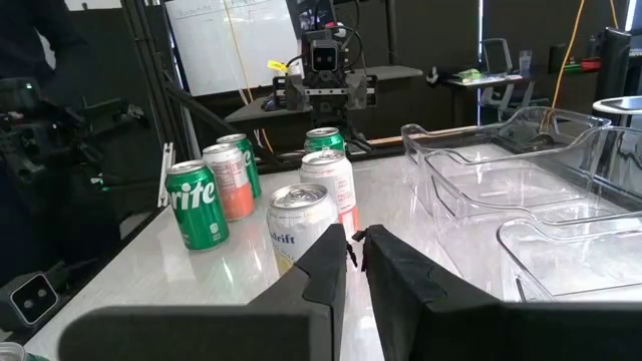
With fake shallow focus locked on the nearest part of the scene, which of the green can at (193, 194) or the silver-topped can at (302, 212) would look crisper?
the silver-topped can
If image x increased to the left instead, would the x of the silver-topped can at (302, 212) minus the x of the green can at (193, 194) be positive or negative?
negative
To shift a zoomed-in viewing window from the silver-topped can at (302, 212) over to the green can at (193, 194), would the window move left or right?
left
